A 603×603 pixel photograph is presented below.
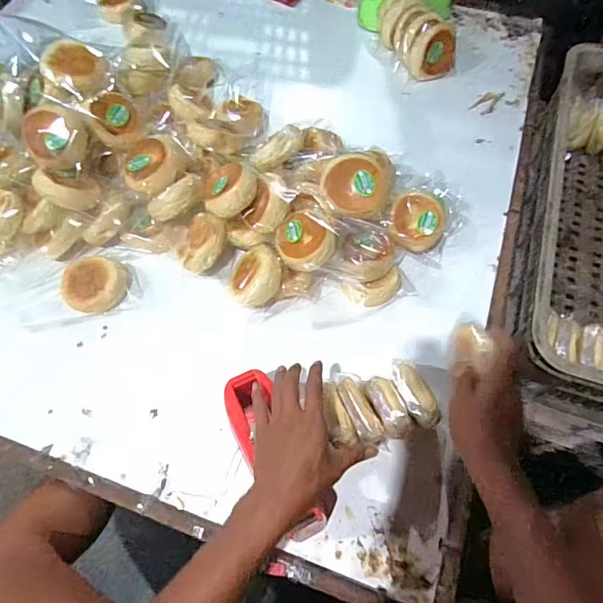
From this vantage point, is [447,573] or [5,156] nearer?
[447,573]

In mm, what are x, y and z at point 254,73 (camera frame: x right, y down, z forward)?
(-96, -470, 896)

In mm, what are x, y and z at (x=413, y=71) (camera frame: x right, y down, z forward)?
(231, -474, 897)

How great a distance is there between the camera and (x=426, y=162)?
831mm

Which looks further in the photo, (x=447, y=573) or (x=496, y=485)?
(x=447, y=573)

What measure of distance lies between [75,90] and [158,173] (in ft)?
0.69

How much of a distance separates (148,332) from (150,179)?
0.775 ft

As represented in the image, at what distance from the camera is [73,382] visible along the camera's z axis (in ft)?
2.05

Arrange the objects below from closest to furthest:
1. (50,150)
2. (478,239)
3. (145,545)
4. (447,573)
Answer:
(447,573) → (50,150) → (478,239) → (145,545)

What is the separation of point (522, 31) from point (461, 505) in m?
1.02

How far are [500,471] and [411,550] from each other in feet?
0.61

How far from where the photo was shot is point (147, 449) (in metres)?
0.59

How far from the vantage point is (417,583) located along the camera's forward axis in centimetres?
52.2

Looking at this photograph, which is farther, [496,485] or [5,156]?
[5,156]

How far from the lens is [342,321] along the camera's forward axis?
0.66 meters

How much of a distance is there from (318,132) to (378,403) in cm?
43.8

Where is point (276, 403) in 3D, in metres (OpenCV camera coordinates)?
(-0.027, 0.112, 0.477)

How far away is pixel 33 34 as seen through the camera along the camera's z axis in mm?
775

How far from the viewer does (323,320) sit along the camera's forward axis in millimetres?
661

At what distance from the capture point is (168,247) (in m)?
0.69

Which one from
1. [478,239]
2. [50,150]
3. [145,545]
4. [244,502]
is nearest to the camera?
[244,502]

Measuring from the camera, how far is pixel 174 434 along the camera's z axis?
1.983 ft

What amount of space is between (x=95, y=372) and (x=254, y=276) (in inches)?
10.65
